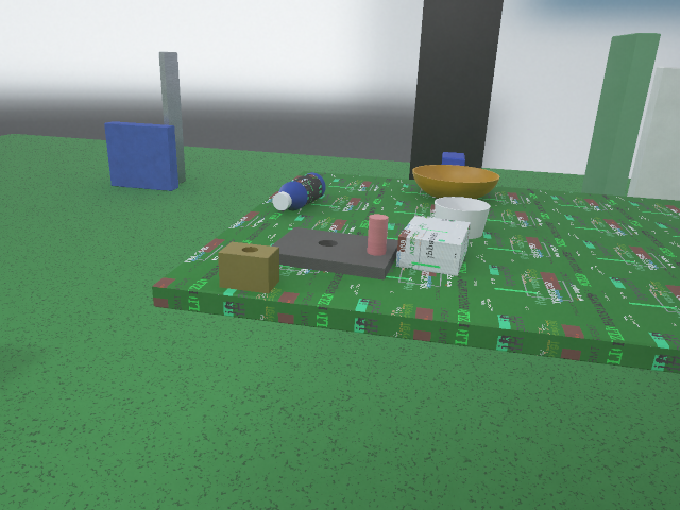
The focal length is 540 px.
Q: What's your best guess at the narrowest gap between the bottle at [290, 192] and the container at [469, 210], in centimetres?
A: About 22.8cm
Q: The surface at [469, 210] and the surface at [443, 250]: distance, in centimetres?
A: About 15.9cm
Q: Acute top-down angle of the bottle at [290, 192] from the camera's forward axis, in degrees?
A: About 21°
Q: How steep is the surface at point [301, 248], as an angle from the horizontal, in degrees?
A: About 0°
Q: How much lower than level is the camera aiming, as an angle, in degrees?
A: About 20°
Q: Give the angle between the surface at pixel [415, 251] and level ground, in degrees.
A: About 90°
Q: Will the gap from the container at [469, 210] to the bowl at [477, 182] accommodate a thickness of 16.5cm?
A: No
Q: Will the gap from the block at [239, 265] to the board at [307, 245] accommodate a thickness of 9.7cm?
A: No
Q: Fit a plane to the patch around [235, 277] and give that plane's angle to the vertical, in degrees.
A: About 0°
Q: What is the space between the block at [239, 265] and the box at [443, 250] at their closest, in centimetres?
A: About 16.3cm
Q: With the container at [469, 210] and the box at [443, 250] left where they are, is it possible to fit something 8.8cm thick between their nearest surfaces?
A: No
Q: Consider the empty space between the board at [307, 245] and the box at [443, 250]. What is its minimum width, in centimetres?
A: About 0.6cm
